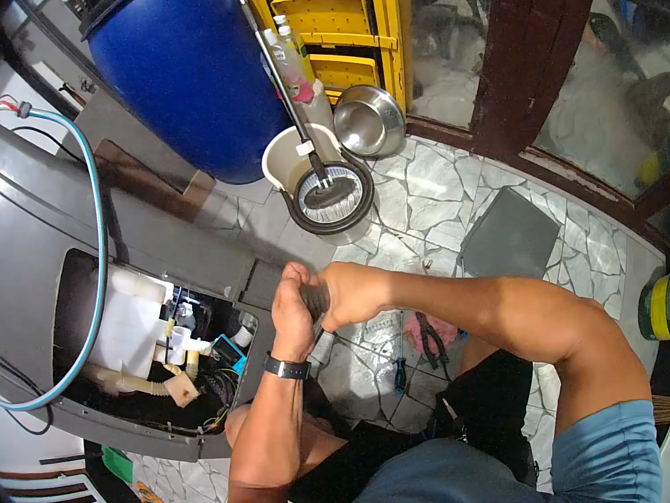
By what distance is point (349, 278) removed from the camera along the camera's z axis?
1.066ft

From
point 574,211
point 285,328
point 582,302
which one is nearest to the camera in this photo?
point 582,302

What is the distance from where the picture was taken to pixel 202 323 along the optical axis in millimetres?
659

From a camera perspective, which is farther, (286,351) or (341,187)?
(341,187)

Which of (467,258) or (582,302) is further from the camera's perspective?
(467,258)

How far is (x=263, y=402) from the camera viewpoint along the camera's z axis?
1.028 feet

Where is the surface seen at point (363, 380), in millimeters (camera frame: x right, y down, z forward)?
(89, 409, 788)

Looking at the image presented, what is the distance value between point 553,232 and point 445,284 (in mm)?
858

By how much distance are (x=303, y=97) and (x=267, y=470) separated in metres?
0.96

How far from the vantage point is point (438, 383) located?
0.73 metres

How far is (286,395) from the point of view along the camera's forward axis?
12.40 inches

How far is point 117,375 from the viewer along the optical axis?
0.37 metres

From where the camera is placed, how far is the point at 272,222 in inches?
40.41

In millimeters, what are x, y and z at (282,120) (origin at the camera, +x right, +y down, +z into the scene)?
(-196, -475, 893)

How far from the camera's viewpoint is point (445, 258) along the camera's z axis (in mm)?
848

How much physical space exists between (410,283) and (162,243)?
36.7cm

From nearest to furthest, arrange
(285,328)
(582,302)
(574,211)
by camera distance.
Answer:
(582,302)
(285,328)
(574,211)

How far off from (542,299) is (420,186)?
79.5cm

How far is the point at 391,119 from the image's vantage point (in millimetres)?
789

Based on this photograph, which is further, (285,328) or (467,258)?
(467,258)

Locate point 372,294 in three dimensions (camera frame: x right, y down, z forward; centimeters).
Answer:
(4.2, 4.9, 30.5)

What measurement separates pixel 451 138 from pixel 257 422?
1085 mm

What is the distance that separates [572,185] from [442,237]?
0.61m
